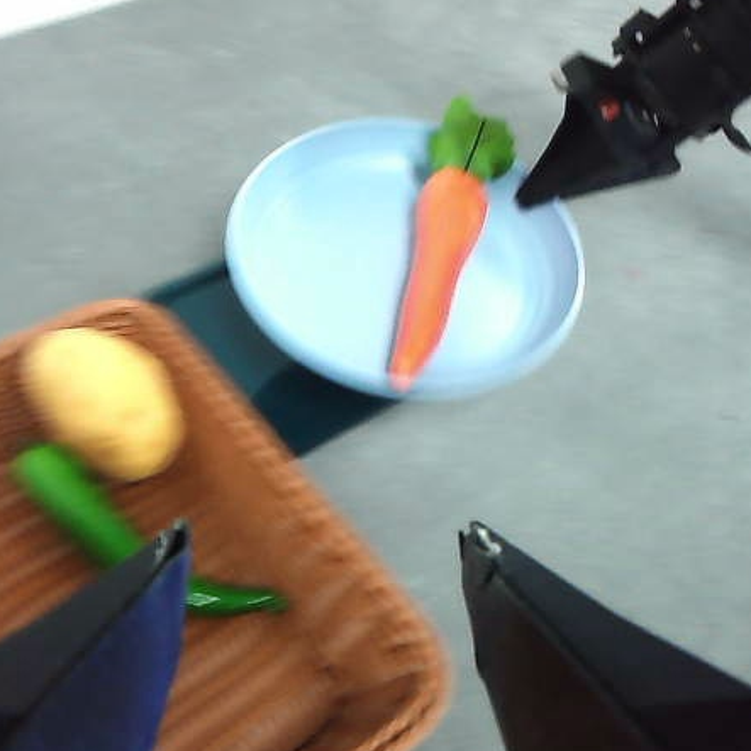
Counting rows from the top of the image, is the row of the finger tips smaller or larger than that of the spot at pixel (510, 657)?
The row number is smaller for the finger tips.

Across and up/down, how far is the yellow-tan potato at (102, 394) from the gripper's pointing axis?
You'd move 119 millimetres left and 70 millimetres down.

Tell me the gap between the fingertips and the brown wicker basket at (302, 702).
Looks like 283 millimetres.

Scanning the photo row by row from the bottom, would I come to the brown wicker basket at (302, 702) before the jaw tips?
Yes.

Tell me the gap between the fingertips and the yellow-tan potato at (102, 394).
Looks like 305 millimetres.

